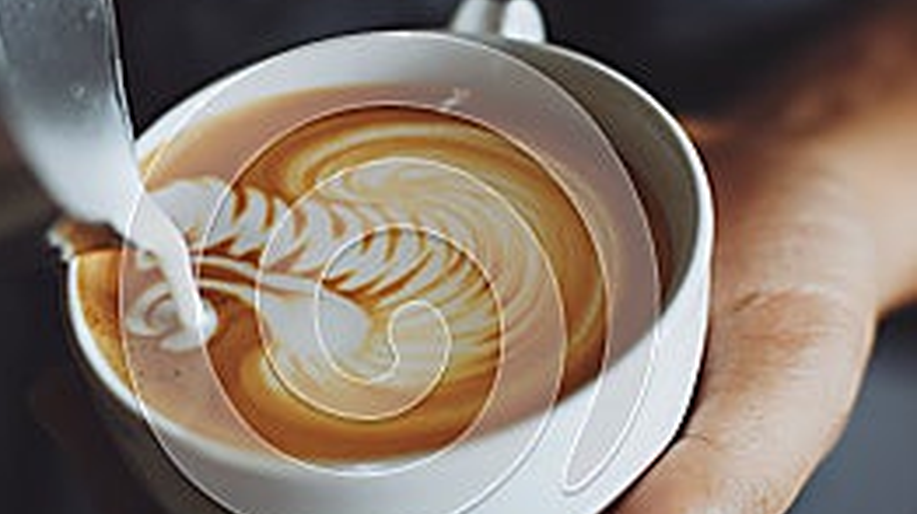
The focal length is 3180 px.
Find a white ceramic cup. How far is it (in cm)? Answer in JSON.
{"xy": [495, 473], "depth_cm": 50.2}
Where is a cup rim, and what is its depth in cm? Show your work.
Pixel: (484, 438)
Opposite edges: (92, 375), (687, 138)
Size in the image = sqrt((687 - 92)**2 + (375 - 138)**2) = 640 px
Actual size ~ 10.2 cm
Depth = focal length * actual size / size in the image = 3180 * 10.2 / 640 = 50.7 cm
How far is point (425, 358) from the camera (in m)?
0.533
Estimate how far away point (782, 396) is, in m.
0.553
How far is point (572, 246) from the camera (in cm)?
54.8
